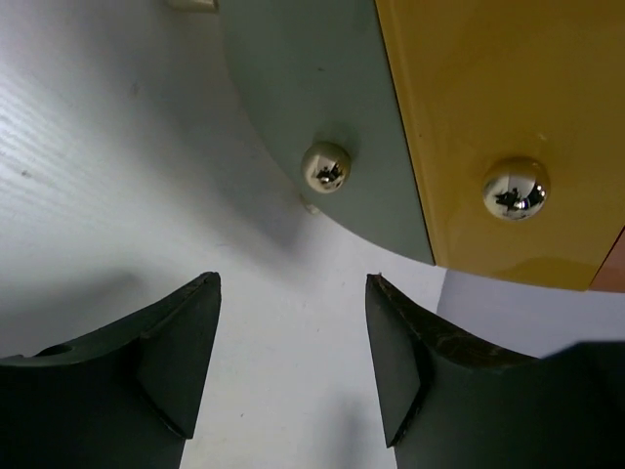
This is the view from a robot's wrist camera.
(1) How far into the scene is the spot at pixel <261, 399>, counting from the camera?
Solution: Roughly 27.4 cm from the viewpoint.
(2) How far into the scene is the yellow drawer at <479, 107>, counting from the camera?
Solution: Roughly 12.4 cm from the viewpoint.
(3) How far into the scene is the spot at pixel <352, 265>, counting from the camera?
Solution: Roughly 37.9 cm from the viewpoint.
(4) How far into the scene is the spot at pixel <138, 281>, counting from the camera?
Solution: Roughly 17.1 cm from the viewpoint.
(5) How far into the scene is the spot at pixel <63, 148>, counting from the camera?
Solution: Roughly 13.5 cm from the viewpoint.
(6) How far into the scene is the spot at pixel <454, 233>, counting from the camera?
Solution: Roughly 19.5 cm from the viewpoint.
